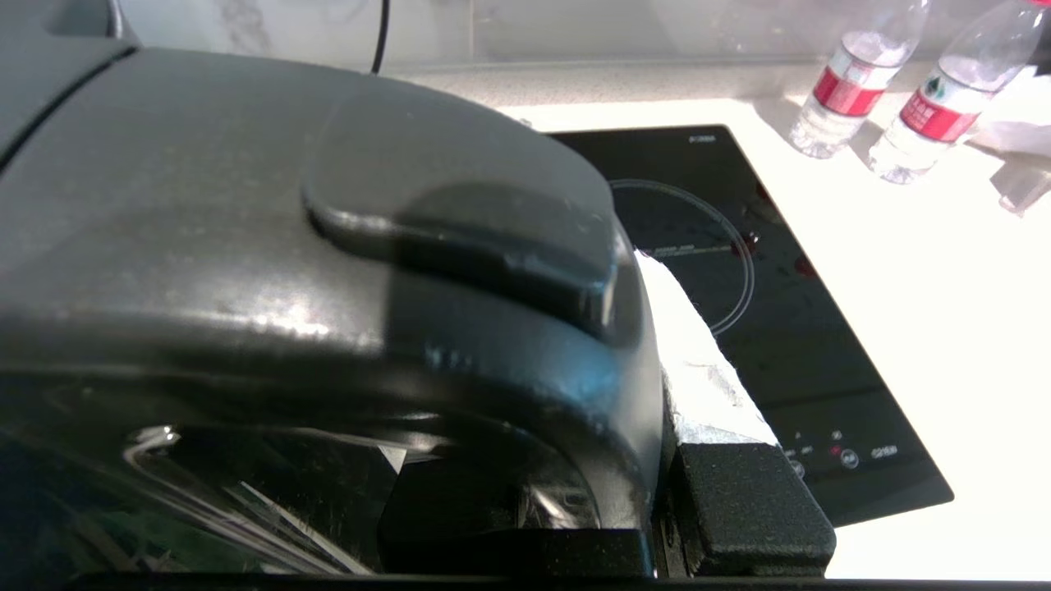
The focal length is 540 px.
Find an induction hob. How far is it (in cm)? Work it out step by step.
Pixel: (702, 220)
Endpoints: (638, 129), (911, 509)
Apparent span = √((911 − 638)² + (509 − 129)²) = 468 px
Physical span ≈ 44.2 cm
Depth = focal length × physical span ÷ apparent span = 540 × 44.2 ÷ 468 = 51.0 cm
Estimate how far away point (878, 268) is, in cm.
53.9
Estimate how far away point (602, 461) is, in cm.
7.0
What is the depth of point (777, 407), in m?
0.427
